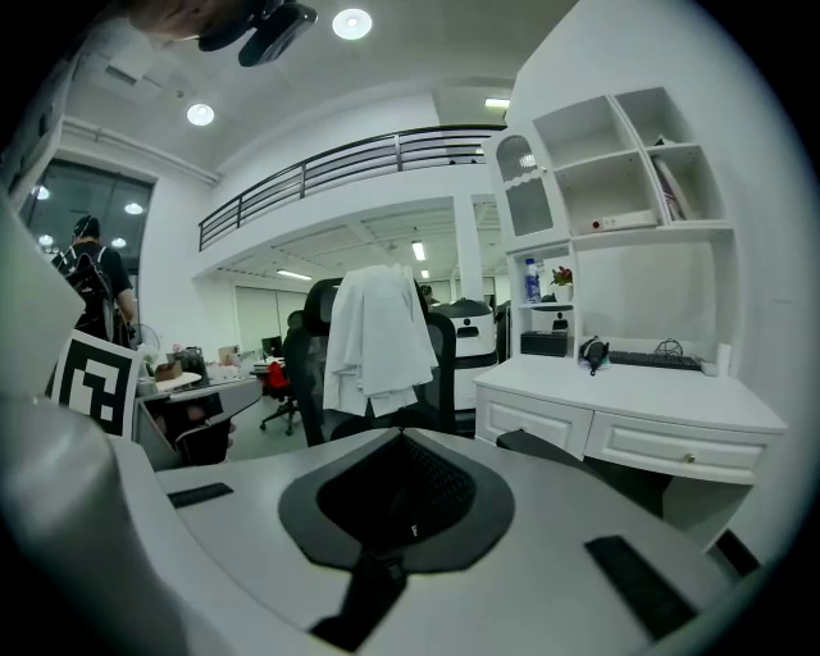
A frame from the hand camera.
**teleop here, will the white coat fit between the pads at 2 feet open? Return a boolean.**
true

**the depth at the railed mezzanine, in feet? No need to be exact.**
approximately 7 feet

